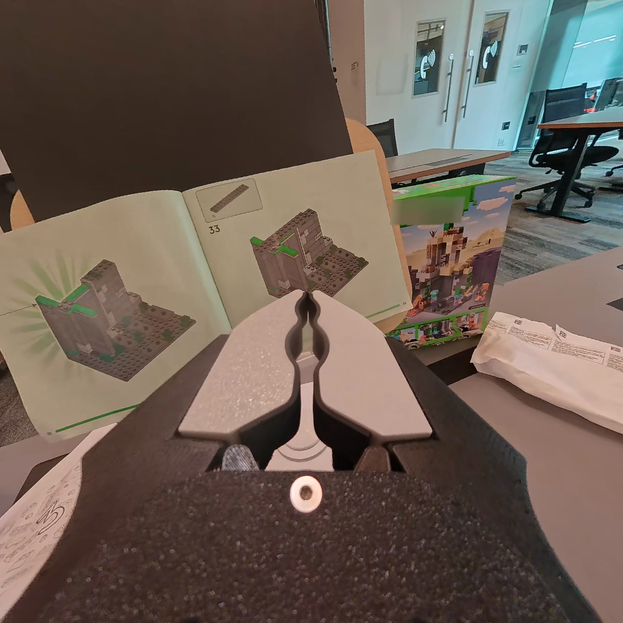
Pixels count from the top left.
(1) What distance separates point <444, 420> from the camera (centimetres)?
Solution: Point <444, 420> sits about 6.7 centimetres away.
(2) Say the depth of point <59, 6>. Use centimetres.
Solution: That's 20.0 centimetres.
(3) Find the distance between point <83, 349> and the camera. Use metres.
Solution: That's 0.225 metres.
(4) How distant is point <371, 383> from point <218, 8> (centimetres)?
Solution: ~33.5 centimetres
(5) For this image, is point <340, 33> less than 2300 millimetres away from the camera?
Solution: No.
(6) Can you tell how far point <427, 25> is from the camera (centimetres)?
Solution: Around 372.9 centimetres.
